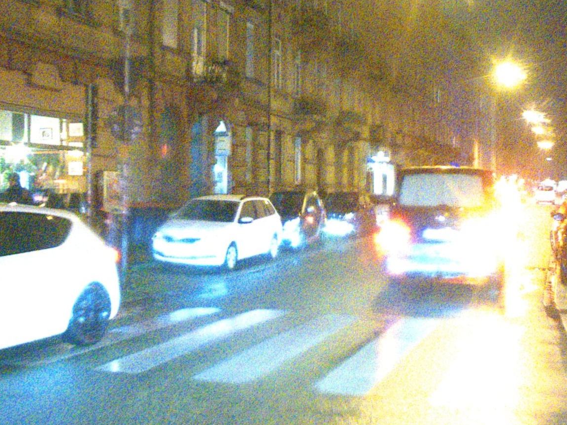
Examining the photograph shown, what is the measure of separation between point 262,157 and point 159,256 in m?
14.9

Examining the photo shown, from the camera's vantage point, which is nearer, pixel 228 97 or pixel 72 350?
pixel 72 350

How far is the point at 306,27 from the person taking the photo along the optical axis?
33.8 meters

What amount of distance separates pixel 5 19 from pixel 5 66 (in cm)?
92

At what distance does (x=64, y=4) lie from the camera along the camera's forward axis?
60.2 ft

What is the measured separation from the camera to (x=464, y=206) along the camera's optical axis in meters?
12.1

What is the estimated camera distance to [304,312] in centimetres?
989

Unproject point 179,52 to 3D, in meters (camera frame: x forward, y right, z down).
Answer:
(23.59, -3.10, -4.50)

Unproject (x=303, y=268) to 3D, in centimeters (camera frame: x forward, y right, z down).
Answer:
(1613, 41, 108)

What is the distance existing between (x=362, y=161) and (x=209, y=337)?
37.7 metres

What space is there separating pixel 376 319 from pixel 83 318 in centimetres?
343

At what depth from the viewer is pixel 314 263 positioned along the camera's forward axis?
17.0 m

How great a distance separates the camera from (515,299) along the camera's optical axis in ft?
38.1

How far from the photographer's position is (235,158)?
2792 cm

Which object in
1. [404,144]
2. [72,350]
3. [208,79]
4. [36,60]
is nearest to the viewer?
[72,350]

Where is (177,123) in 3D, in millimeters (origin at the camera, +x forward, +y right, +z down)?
(24397, -3235, -2588)

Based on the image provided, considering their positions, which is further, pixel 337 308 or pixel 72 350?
pixel 337 308

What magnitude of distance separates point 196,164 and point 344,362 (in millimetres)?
19334

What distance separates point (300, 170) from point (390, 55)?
19725mm

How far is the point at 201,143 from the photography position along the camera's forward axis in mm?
26235

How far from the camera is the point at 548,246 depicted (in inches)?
549

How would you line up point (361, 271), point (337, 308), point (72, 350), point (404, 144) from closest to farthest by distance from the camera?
point (72, 350)
point (337, 308)
point (361, 271)
point (404, 144)

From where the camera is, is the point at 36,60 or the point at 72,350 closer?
the point at 72,350
